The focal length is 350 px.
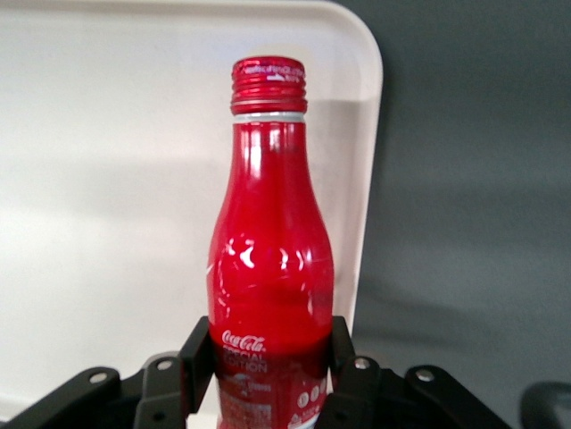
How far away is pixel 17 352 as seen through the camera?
241mm

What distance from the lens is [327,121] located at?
7.44 inches

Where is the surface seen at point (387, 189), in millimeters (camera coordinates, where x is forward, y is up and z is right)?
(191, 14, 54)

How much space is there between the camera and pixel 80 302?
228mm

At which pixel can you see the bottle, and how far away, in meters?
(269, 269), 0.122 meters

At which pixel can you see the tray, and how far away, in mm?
[108,179], 211 mm

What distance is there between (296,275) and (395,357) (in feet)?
0.39

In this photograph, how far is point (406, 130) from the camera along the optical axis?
0.605ft

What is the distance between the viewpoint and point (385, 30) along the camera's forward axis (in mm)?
177

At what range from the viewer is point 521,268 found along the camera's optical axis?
0.19 meters

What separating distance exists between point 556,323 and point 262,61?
203mm

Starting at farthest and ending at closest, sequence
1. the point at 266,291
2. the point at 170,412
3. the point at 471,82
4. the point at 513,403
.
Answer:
the point at 513,403 → the point at 471,82 → the point at 266,291 → the point at 170,412

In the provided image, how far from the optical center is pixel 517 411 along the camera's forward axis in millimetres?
199

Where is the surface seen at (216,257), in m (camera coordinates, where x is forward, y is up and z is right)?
(0.130, -0.016, -0.028)

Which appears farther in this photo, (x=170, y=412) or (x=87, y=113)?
(x=87, y=113)

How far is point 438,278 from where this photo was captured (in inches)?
7.65

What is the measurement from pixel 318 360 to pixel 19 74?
237 millimetres

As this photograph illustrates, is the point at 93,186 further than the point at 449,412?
Yes

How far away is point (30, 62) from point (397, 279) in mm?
253
